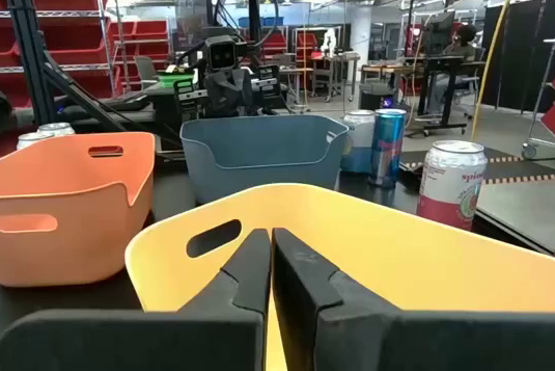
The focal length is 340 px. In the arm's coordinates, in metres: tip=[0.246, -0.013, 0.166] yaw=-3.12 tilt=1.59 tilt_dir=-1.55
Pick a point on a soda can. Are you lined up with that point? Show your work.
Soda can: at (454, 162)
Where the gripper would land if lowered straight down: below the image
Error right in the image: about 0.251 m
Error up in the image: about 0.295 m
Image right, in the arm's axes = (cos(yaw), sin(yaw)) = (cos(-3.12), sin(-3.12)) = (-1.000, -0.022)
Image up, in the arm's axes = (-sin(yaw), cos(yaw)) = (0.022, -1.000)
Move = error right * image right + error up * image up = 0.251 * (-1.000, -0.022) + 0.295 * (0.022, -1.000) = (-0.245, -0.301) m
Target = tip + move = (0.246, -0.013) + (-0.245, -0.301) = (0.001, -0.314) m
Distance to move = sqrt((-0.245)^2 + (-0.301)^2) = 0.388 m
Lined up (within 0.02 m)? 0.388 >= 0.02, so no
